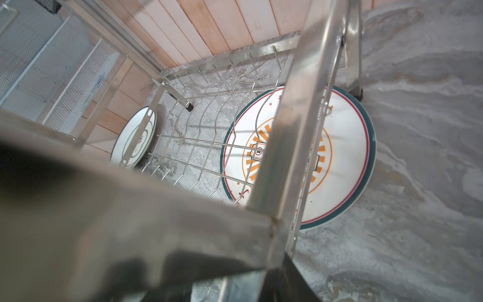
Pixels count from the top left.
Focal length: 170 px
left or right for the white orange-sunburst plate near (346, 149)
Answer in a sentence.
That's right.
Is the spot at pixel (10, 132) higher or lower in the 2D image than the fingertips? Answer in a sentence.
In the 2D image, the spot at pixel (10, 132) appears higher than the fingertips.
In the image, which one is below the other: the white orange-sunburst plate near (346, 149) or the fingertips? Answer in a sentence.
The fingertips appear below the white orange-sunburst plate near (346, 149) in the image.
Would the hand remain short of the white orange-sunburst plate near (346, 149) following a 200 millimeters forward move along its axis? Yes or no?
no
